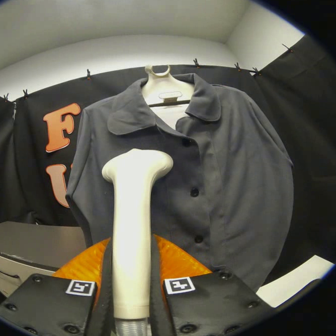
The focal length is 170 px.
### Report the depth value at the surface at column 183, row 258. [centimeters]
approximately 9.9cm

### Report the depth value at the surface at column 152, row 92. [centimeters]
approximately 38.0cm

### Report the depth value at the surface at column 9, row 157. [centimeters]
approximately 85.5cm

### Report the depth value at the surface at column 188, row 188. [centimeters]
approximately 30.2cm

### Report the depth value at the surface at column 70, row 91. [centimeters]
approximately 105.1cm

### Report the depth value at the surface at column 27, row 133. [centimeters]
approximately 97.2cm

